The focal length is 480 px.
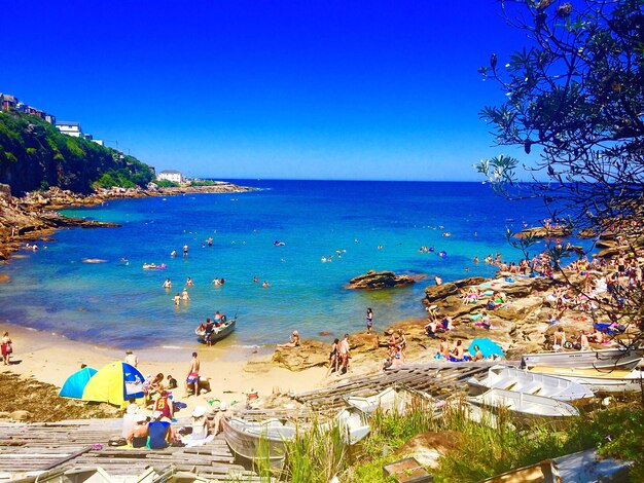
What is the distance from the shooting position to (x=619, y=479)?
4.57 m

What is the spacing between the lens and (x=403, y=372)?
12938 millimetres

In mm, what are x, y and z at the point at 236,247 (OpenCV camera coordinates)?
(-9096, 599, 50594)

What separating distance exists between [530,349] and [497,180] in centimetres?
1384

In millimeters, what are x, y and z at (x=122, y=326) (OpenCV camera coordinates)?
(-9726, 4147, 23344)

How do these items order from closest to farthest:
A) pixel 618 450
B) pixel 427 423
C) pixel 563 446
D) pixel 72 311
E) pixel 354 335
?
pixel 618 450
pixel 563 446
pixel 427 423
pixel 354 335
pixel 72 311

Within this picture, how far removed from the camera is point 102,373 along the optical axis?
45.8 feet

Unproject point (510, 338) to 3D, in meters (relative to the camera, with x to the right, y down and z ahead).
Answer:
(7.92, 4.08, 20.05)

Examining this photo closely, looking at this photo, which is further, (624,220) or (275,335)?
(275,335)

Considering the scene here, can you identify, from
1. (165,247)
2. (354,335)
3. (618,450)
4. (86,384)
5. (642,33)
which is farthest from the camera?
(165,247)

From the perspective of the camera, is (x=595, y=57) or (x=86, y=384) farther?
(x=86, y=384)

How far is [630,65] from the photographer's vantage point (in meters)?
4.24

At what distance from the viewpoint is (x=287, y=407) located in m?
11.2

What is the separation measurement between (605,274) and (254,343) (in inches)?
665

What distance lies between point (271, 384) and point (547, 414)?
32.0 feet

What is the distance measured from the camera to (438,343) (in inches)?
765

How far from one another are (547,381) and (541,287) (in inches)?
671

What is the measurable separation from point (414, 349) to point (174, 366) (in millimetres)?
9302

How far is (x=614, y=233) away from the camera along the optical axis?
461 cm

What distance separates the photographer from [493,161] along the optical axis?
5.04m

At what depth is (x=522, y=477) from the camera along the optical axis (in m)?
4.62

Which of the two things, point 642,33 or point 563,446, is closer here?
point 642,33

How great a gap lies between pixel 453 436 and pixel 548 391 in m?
4.26
